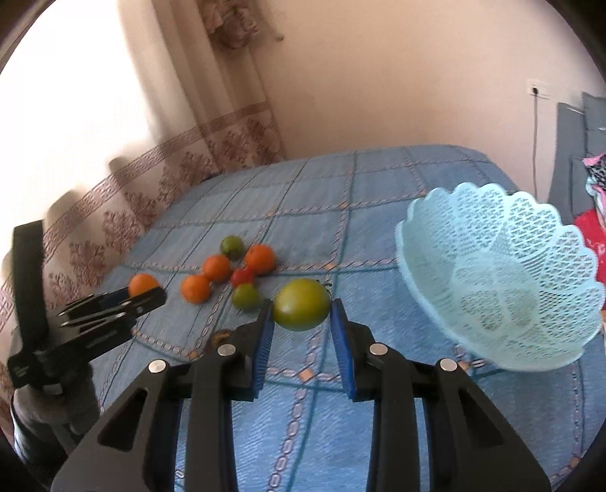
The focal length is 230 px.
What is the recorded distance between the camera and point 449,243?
21.2 cm

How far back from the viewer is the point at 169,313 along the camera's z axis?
0.273 meters

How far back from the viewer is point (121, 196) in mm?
453

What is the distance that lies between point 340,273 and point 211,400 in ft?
0.699

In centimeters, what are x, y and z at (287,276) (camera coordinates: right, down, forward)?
(-1.5, 3.2, 27.5)

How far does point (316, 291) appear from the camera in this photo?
0.118 m

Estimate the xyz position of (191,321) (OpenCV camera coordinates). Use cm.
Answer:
(-13.4, 8.9, 25.6)

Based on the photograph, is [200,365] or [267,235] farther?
[267,235]

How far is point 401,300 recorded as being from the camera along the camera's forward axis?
20.2 centimetres

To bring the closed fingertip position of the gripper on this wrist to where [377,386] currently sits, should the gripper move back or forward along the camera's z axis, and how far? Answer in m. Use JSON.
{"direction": "back", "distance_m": 0.065}

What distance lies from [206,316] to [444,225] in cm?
29.2

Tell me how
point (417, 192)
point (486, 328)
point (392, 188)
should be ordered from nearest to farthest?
point (486, 328)
point (417, 192)
point (392, 188)

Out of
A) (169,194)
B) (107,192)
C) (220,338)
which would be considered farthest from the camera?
(169,194)

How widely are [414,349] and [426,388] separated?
0.381 feet

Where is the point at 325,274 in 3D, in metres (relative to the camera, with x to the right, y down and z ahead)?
(0.028, 0.029, 0.259)

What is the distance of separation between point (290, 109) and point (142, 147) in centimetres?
82.2

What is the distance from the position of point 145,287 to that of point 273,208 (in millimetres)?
267

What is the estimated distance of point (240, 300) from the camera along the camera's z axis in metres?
0.237

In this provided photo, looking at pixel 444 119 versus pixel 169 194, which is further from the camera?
pixel 444 119

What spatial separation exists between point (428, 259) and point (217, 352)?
19.5 centimetres

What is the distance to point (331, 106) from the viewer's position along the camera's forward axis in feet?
3.312

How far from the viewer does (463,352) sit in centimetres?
13.9

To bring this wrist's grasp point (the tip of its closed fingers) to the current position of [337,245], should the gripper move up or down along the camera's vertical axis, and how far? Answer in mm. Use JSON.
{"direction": "up", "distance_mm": 41}

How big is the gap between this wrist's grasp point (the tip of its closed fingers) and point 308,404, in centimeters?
9.1

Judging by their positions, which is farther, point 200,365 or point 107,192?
point 107,192

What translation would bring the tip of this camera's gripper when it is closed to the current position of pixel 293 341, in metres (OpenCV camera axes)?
(-0.007, 0.049, 0.076)

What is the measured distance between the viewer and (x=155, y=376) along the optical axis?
0.190ft
